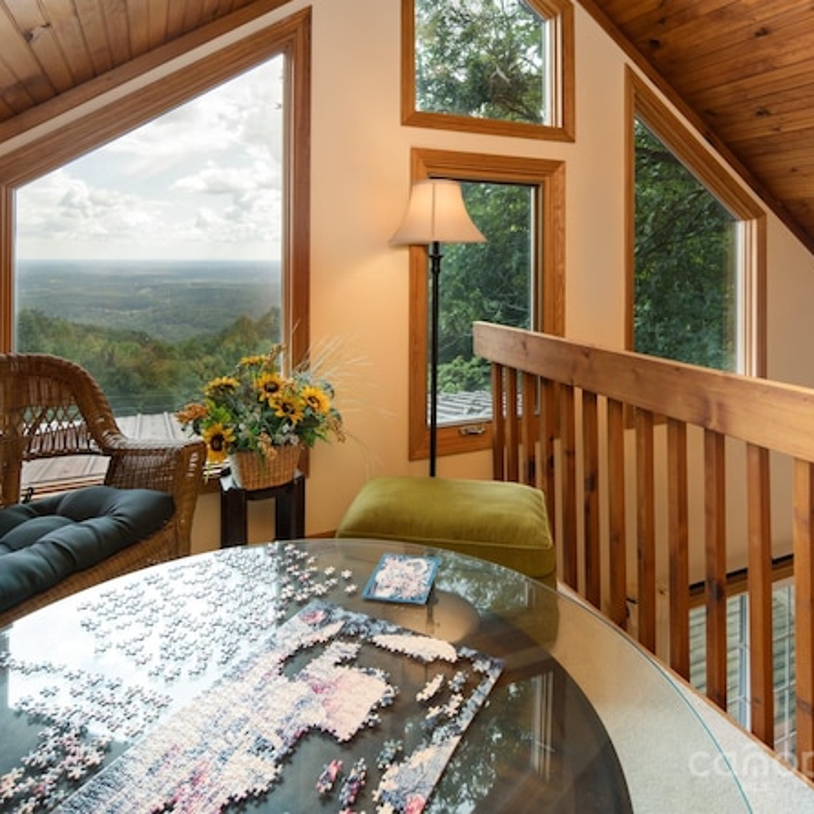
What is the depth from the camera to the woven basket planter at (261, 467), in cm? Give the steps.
Edge pixels: (230, 470), (300, 460)
Physical size across the view: about 24.6 cm
Size in the image = sqrt((300 - 230)^2 + (470 - 460)^2) = 71 px
Focal length: about 630 px
Depth = focal length * physical size / size in the image = 630 * 24.6 / 71 = 218.3 cm
